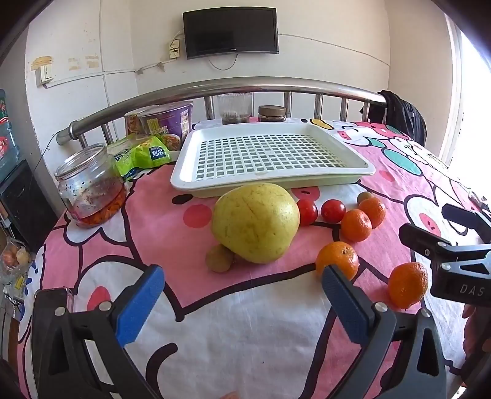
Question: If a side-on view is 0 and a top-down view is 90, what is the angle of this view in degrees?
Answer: 38

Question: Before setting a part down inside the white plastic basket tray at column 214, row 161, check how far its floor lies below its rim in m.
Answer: 0.027

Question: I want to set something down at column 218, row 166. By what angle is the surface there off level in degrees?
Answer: 0

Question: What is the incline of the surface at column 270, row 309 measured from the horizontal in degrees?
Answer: 0

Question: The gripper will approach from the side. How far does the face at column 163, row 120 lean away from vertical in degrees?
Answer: 7

